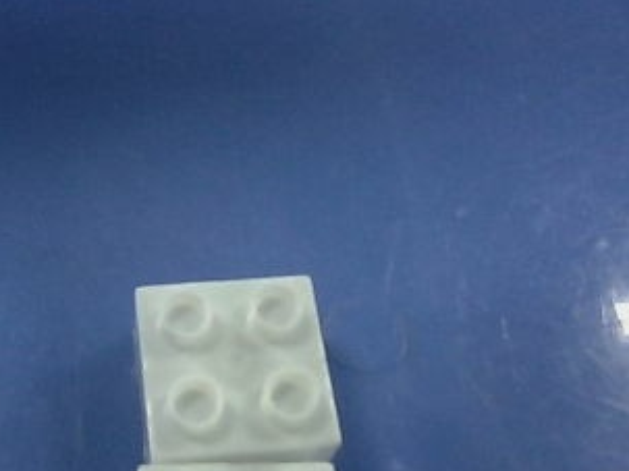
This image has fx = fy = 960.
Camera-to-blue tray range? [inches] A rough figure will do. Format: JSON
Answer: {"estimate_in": 9}
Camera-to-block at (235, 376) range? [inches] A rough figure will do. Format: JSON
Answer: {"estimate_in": 6}
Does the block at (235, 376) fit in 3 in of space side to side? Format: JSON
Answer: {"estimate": true}
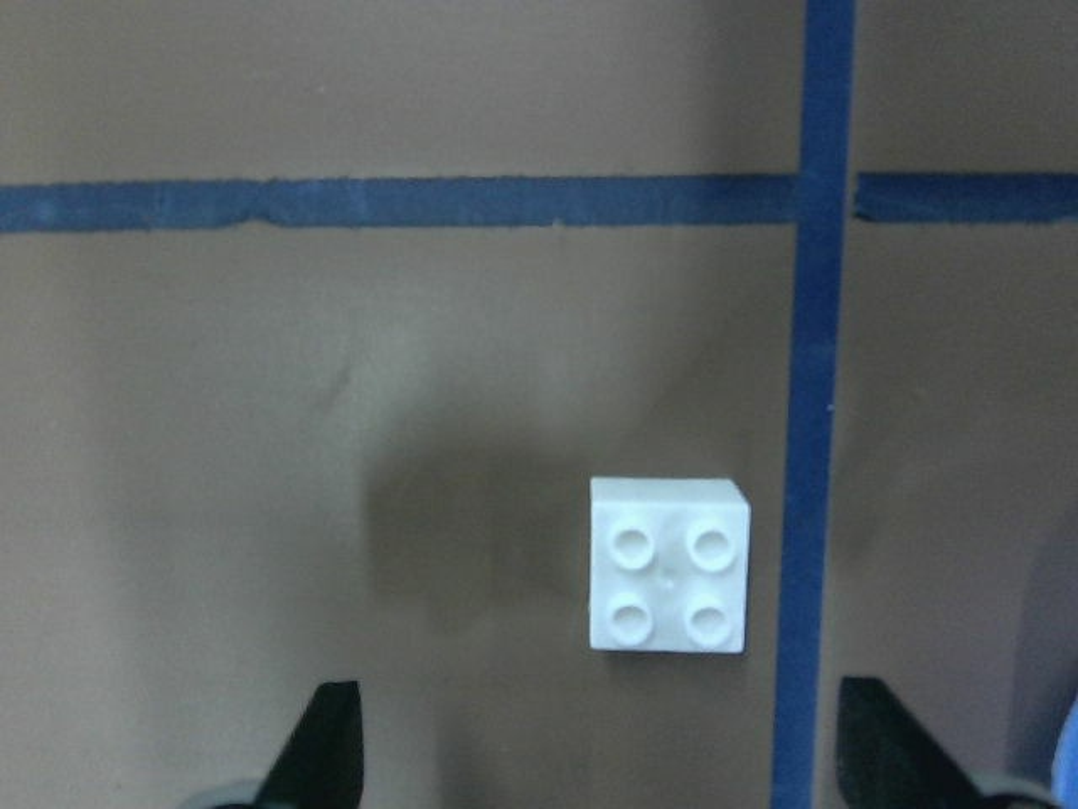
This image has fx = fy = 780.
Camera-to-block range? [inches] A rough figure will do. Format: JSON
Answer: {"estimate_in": 6}
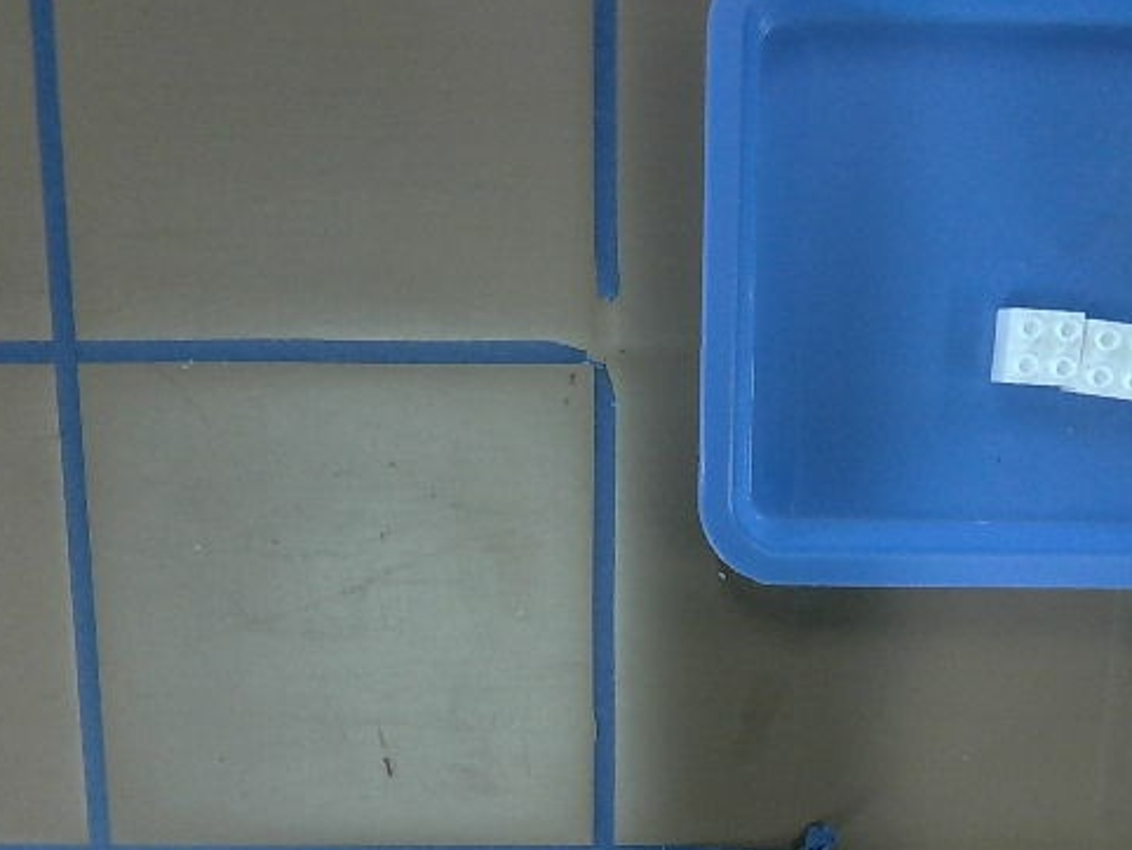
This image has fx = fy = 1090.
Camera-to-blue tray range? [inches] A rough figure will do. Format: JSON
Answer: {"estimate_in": 19}
